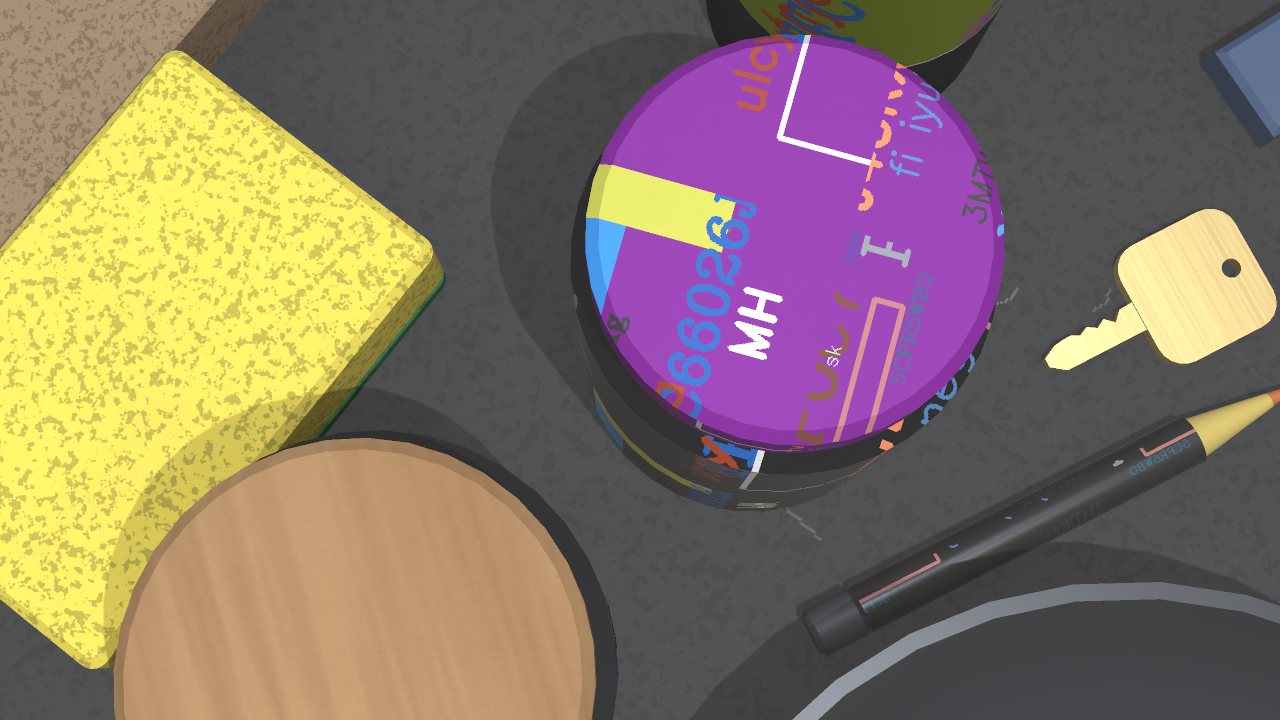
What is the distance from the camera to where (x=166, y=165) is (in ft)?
1.204

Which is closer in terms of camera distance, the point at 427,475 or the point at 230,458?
the point at 427,475

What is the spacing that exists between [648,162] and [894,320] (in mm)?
43

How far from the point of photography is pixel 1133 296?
392 mm

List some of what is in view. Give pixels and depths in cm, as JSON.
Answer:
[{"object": "sponge", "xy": [177, 336], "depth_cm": 36.2}, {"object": "jar", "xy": [782, 269], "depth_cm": 28.3}]

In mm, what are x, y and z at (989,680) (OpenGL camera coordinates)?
(65, -60, -356)

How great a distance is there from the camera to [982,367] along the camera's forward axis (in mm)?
393

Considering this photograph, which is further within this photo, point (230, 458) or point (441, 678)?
point (230, 458)

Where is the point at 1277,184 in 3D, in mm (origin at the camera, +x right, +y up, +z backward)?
(133, 37, -399)

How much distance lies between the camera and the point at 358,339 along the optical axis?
0.363 metres

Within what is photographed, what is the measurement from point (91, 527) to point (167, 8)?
0.340ft

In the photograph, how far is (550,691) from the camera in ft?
0.948

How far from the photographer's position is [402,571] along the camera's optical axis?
0.291m

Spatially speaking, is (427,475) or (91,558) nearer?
(427,475)

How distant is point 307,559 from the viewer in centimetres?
29.2

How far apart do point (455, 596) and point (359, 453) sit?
27mm

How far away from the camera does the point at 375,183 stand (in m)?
0.398

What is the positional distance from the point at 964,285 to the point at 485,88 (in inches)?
5.91
